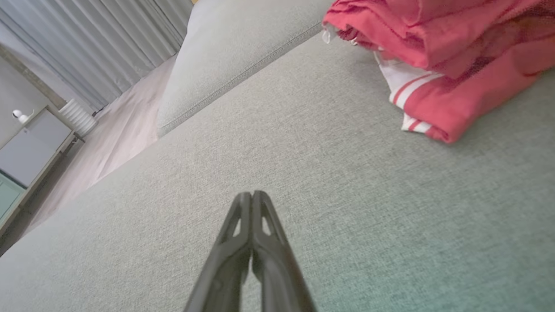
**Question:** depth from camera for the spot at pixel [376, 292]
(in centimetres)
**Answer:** 12.9 centimetres.

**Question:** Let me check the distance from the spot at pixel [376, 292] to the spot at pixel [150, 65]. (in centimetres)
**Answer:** 393.8 centimetres.

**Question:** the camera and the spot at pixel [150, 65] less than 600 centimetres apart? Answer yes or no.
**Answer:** Yes.

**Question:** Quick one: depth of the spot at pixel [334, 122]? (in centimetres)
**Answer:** 22.0 centimetres.

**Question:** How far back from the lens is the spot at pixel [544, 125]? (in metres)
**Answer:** 0.148 metres.

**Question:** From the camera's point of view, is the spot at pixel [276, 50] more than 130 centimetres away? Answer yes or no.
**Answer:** No.

